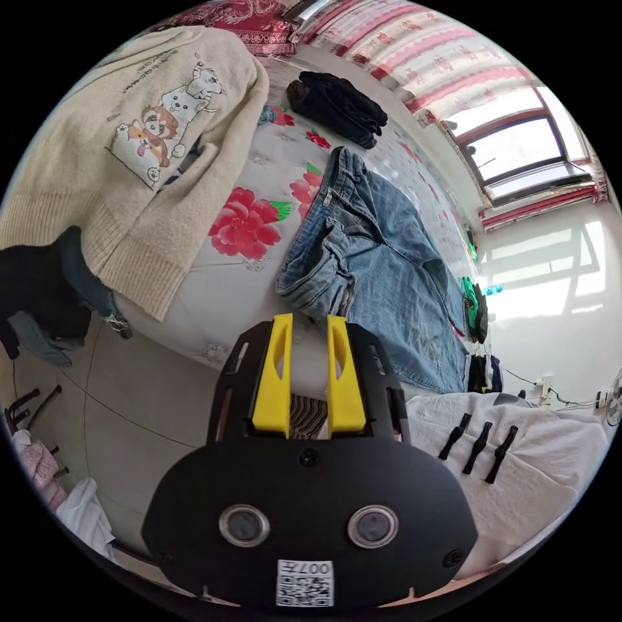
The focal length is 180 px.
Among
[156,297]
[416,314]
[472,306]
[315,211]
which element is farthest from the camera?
[472,306]

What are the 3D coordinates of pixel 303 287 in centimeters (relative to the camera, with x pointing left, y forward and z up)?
(1.2, 23.5, 3.7)

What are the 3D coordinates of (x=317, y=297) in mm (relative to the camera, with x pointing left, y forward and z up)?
(-6, 239, 25)

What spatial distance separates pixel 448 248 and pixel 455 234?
1.433ft

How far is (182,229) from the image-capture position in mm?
162

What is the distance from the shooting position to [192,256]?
18.0 centimetres

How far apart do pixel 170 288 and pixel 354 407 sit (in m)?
0.213

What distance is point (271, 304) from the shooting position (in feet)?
0.791

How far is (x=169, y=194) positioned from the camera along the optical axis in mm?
157

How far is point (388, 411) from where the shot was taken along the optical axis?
64 mm

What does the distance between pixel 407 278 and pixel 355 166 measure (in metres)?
0.316

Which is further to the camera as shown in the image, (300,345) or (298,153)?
(298,153)

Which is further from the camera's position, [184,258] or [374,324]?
[374,324]

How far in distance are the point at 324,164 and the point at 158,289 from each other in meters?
0.435

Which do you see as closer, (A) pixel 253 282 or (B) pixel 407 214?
(A) pixel 253 282

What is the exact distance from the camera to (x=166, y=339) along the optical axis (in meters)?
0.180

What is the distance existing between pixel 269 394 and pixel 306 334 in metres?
0.191

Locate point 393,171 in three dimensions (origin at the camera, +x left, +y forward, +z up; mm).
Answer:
(-345, 583, 615)

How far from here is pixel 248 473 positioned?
40 mm

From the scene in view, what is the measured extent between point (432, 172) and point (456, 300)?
1.394 meters

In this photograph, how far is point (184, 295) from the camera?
0.600ft

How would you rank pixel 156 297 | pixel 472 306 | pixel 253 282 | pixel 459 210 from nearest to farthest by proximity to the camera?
1. pixel 156 297
2. pixel 253 282
3. pixel 472 306
4. pixel 459 210

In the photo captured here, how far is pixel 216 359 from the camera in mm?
204
